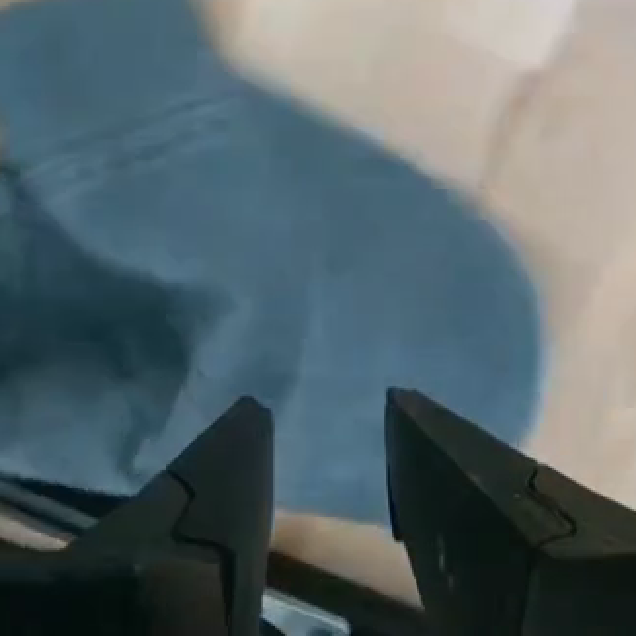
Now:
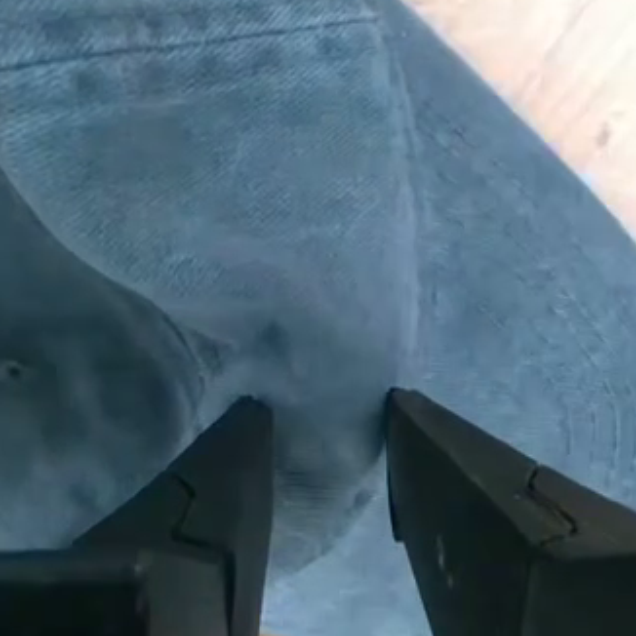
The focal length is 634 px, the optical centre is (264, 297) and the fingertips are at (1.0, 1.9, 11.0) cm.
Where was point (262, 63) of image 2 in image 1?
[181, 139]
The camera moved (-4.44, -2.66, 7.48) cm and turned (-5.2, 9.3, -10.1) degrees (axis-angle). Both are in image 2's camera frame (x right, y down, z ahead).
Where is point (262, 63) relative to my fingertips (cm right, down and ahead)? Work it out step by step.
Same point in image 1: (181, 139)
Lens distortion: small
Corrected for the turn = (181, 139) rotated by (5.2, -9.3, 10.1) degrees = (106, 48)
Parallax in x = 106 - 262 = -156 px
Pixels from centre = 106 - 264 = -158 px
Depth = (focal length * move right - pixels from centre * move ahead) / parallax = (634 * (-4.44) - (-158) * 7.48) / (-156) = (-2814.96 - (-1181.84)) / (-156) = -1633.12 / (-156) = 10.5 cm
Right of the camera = (x - centre x) * depth / focal length = (262 - 264) * 10.5 / 634 = 0.0 cm
Down from the camera = (y - centre y) * depth / focal length = (63 - 297) * 10.5 / 634 = -3.9 cm
Offset = (right, down, depth) - fingertips = (0.0, -3.9, 10.5) - (1.0, 1.9, 11.0) = (-1.0, -5.8, -0.5) cm
Would the fingertips close on that exact spot? no
